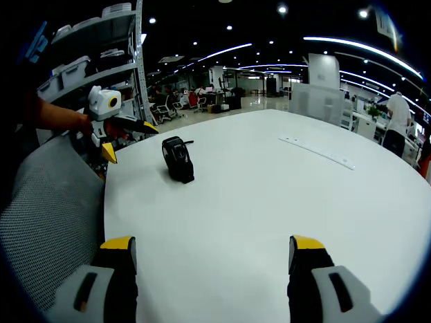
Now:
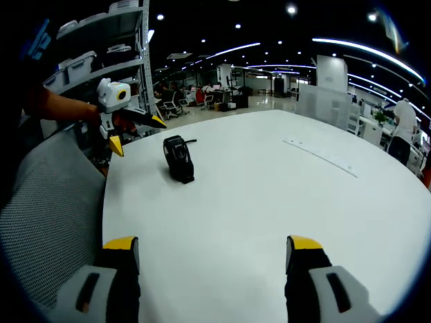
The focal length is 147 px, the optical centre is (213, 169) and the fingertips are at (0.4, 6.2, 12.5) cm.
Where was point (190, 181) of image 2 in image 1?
[190, 180]
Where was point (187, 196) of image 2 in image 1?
[186, 197]
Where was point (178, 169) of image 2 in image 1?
[177, 169]
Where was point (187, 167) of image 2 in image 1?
[187, 166]
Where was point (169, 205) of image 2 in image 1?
[170, 205]
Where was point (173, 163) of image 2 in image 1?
[173, 164]
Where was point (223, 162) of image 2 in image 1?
[222, 161]
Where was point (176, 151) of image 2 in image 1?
[176, 151]
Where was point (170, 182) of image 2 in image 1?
[169, 182]
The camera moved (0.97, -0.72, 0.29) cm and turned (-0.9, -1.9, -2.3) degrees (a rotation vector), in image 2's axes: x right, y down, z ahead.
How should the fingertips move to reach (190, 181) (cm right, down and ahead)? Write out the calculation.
Same point in image 1: (190, 180)
Lens distortion: small
Without the rotation = (190, 180) rotated by (0.9, 1.9, 2.3) degrees = (195, 177)
Parallax in x = 195 - 190 = 5 px, too small to triangulate
Depth ~ 31.4 cm
Right of the camera = (x - centre x) * depth / focal length = (190 - 213) * 31.4 / 147 = -4.9 cm
Down from the camera = (y - centre y) * depth / focal length = (181 - 169) * 31.4 / 147 = 2.6 cm
From the fingertips = (right, down, depth) - fingertips = (-4.9, 2.6, 31.4) - (0.4, 6.2, 12.5) = (-5.3, -3.6, 18.9) cm
Between the fingers? no
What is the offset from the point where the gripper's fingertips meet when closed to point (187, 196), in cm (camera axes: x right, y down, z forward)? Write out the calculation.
Same point in image 1: (186, 197)
Lens distortion: small
Without the rotation = (186, 197) rotated by (0.9, 1.9, 2.3) degrees = (190, 193)
Parallax in x = 190 - 187 = 3 px, too small to triangulate
Depth ~ 27.6 cm
Right of the camera ~ -5.1 cm
Down from the camera ~ 5.2 cm
From the fingertips = (right, down, depth) - fingertips = (-5.1, 5.2, 27.6) - (0.4, 6.2, 12.5) = (-5.5, -1.0, 15.1) cm
Between the fingers? no
